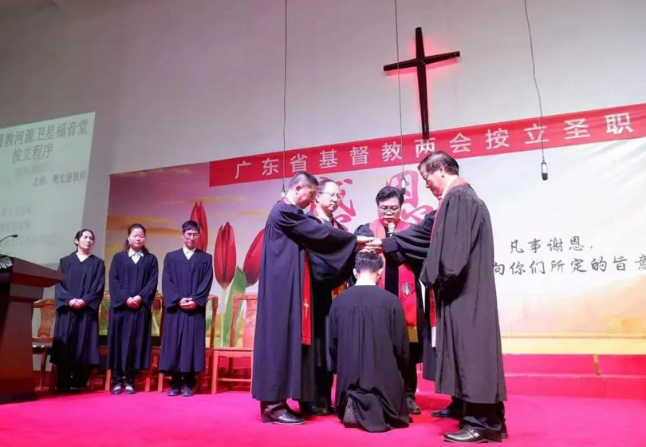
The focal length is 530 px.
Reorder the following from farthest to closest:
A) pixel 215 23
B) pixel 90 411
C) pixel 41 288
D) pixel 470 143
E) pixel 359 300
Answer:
pixel 215 23, pixel 470 143, pixel 41 288, pixel 90 411, pixel 359 300

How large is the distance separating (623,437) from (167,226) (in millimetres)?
5400

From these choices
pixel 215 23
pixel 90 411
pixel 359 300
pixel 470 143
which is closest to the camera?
pixel 359 300

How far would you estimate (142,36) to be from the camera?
739 centimetres

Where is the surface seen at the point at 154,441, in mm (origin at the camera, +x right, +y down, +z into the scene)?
(-759, 981, 2369)

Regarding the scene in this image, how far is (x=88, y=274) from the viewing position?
5.03 meters

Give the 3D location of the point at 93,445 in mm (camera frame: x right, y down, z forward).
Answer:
(-989, 958, 2271)

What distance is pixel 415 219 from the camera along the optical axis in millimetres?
5391

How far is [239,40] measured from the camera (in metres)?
6.83

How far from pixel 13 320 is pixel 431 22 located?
5.00m

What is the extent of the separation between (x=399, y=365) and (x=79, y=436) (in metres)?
1.67

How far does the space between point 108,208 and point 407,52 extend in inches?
170

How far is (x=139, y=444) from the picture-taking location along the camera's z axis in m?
2.31

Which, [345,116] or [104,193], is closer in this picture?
[345,116]

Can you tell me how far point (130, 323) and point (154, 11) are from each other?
15.6 ft

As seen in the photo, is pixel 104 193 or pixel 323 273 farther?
pixel 104 193

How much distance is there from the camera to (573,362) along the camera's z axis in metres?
4.59

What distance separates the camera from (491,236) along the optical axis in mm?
2635

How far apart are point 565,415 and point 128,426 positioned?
2.57 m

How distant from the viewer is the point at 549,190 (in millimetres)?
5027

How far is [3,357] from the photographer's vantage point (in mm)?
3779

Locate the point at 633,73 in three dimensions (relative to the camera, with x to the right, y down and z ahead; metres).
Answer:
(2.95, -1.43, 5.01)

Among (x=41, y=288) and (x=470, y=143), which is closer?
(x=41, y=288)
